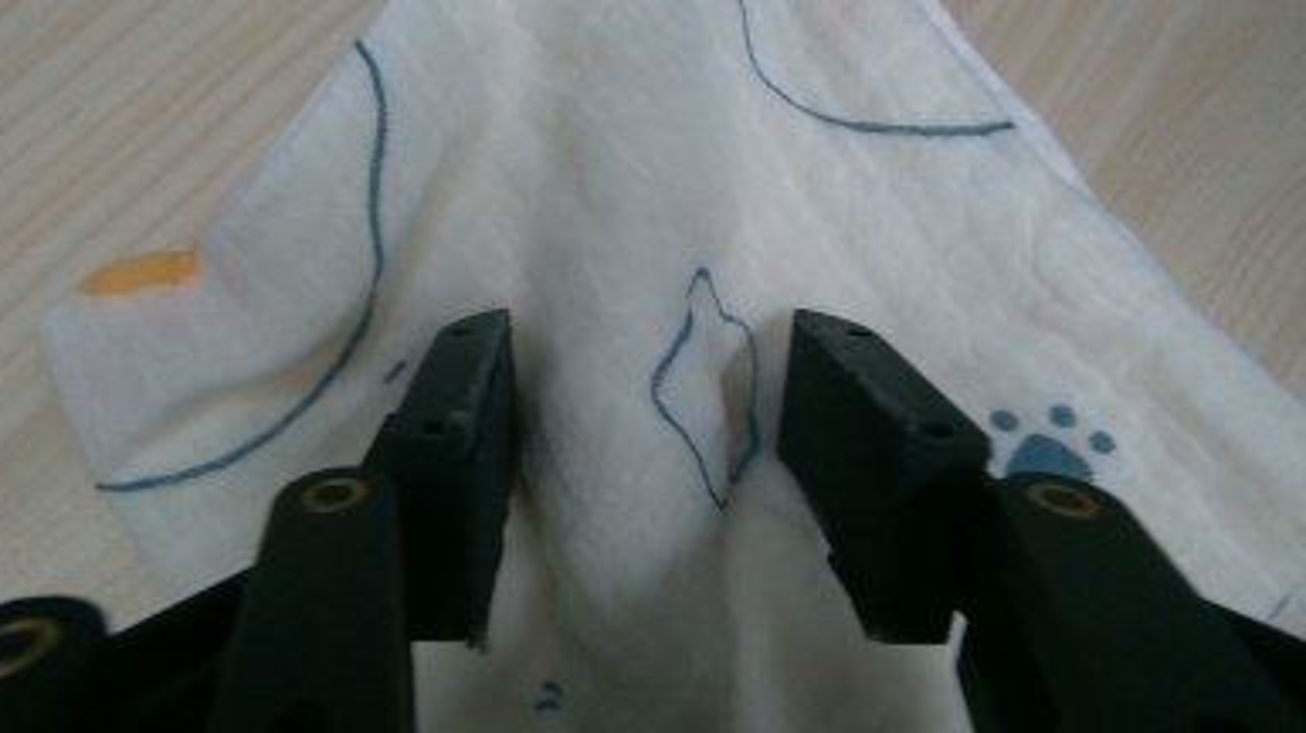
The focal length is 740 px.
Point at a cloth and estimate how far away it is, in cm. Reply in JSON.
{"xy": [663, 130], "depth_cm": 9.9}
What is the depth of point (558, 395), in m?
0.09
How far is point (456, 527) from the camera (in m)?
0.07
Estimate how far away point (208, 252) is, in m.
0.10
